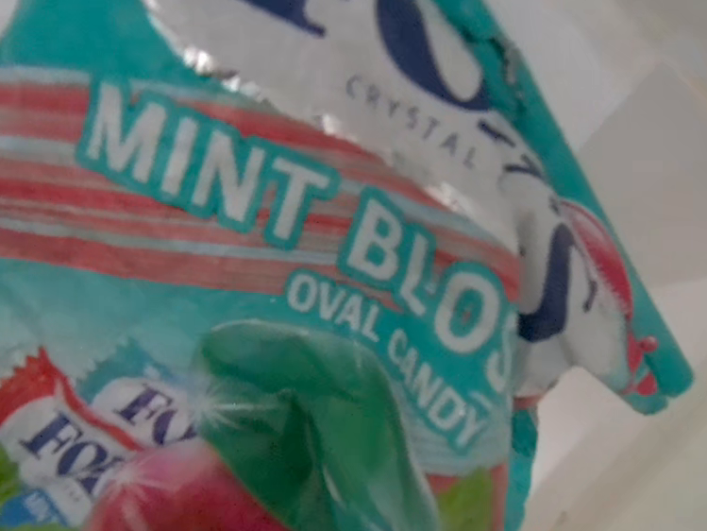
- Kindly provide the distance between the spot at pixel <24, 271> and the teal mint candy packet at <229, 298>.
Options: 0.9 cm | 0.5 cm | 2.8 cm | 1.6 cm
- 2.8 cm
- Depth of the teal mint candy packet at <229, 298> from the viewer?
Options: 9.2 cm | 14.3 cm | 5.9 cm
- 9.2 cm
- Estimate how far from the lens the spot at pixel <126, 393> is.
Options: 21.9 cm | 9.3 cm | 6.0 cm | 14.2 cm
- 9.3 cm
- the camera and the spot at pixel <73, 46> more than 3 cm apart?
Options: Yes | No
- Yes
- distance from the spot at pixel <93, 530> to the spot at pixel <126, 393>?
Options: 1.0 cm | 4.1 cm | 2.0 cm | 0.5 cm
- 2.0 cm
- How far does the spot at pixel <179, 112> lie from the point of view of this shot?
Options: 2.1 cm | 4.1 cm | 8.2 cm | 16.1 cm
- 8.2 cm
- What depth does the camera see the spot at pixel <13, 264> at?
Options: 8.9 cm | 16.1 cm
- 8.9 cm
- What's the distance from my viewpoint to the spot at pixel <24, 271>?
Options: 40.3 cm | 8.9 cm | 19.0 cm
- 8.9 cm
